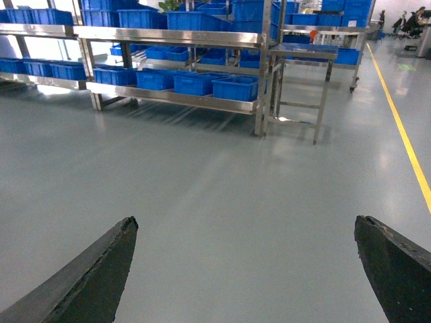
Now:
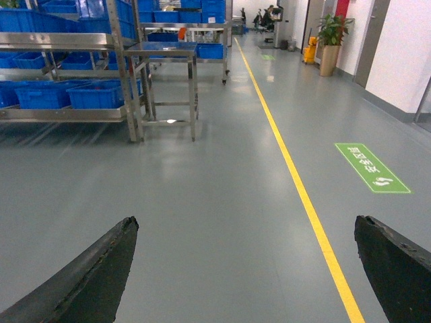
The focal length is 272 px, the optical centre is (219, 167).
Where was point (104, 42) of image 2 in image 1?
[254, 41]
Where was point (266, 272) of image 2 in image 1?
hidden
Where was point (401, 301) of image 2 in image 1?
on the gripper
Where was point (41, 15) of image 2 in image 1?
[206, 16]
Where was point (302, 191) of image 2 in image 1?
out of view
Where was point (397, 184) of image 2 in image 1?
out of view
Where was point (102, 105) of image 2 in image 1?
[238, 97]
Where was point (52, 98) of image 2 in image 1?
[198, 86]
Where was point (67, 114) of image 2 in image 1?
[207, 102]
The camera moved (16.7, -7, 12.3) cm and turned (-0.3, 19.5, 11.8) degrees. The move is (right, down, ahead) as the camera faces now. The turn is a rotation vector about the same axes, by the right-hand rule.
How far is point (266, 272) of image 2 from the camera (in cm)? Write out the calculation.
In image 1: hidden, so can't triangulate
Depth ≈ 126.4 cm
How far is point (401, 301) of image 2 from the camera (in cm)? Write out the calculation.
In image 1: it moves with the camera, so can't triangulate
Depth ≈ 7.9 cm
